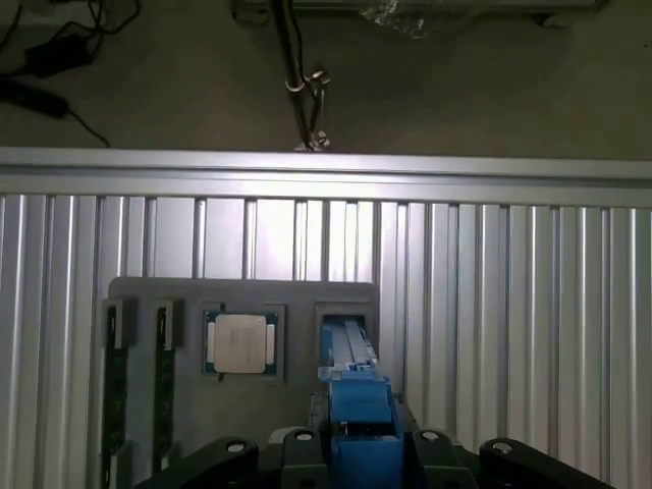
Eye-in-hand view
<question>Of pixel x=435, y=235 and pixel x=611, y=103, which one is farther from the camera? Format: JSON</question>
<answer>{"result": "pixel x=611, y=103"}</answer>
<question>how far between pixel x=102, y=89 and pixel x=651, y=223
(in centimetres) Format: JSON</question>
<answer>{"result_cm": 129.7}</answer>
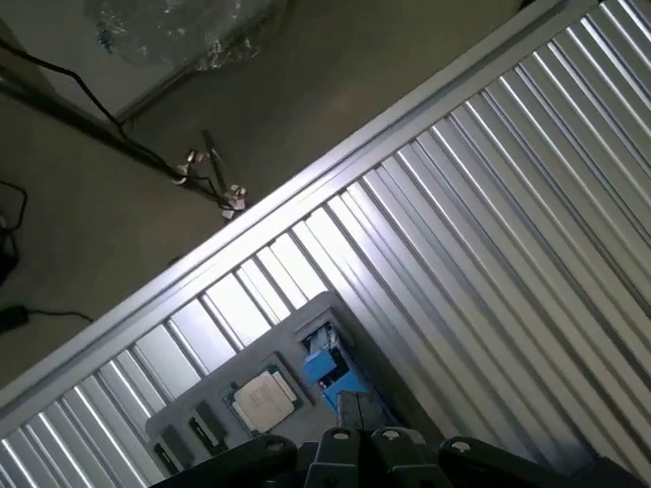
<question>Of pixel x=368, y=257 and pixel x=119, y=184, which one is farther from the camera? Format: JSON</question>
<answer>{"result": "pixel x=119, y=184"}</answer>
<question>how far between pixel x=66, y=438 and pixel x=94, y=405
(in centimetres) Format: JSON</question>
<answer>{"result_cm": 3.8}</answer>
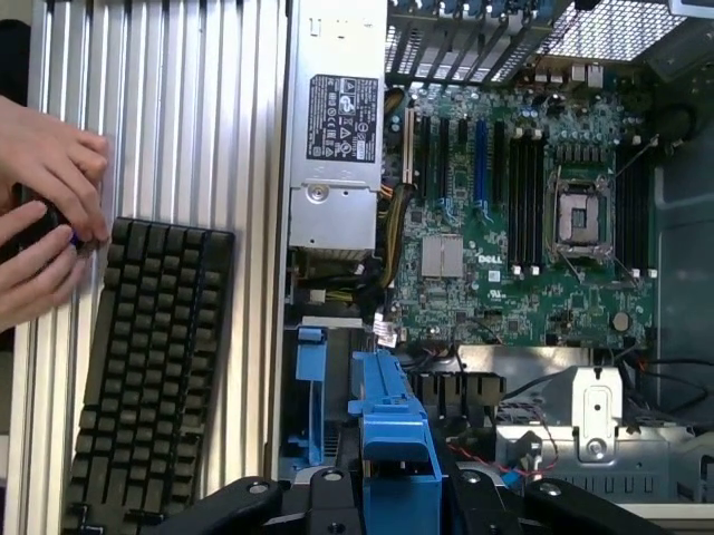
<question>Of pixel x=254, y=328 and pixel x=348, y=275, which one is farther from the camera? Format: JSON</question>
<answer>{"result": "pixel x=254, y=328"}</answer>
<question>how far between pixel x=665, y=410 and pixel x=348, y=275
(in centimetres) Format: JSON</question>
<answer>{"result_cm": 37.1}</answer>
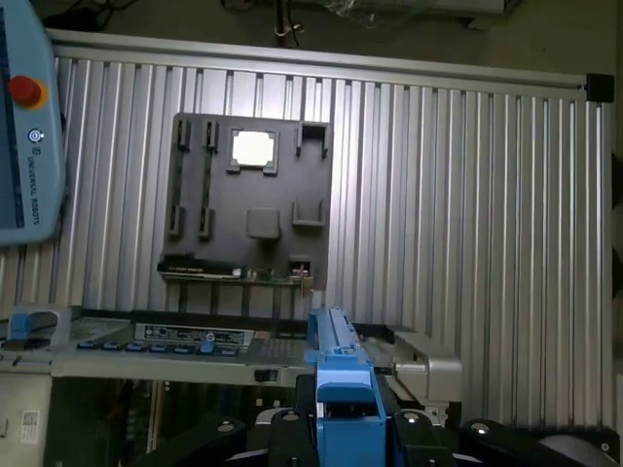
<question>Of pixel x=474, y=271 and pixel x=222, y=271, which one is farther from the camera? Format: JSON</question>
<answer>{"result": "pixel x=474, y=271"}</answer>
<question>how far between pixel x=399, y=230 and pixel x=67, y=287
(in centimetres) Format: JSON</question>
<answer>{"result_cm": 42.3}</answer>
